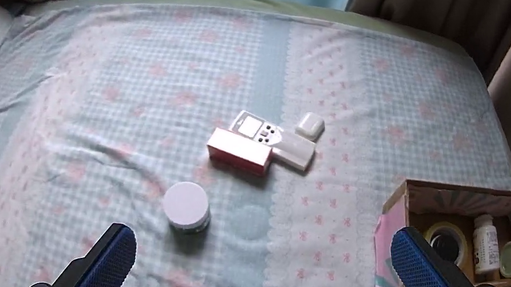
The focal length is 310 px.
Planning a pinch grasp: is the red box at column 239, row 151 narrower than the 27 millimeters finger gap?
no
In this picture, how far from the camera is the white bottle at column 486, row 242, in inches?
approximately 15.8 inches
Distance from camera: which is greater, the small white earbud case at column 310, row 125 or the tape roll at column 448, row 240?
the small white earbud case
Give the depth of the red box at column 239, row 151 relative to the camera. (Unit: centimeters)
approximately 49.8 centimeters
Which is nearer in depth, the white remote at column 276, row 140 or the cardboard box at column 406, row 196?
the cardboard box
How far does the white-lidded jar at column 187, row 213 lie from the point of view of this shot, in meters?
approximately 0.419 meters
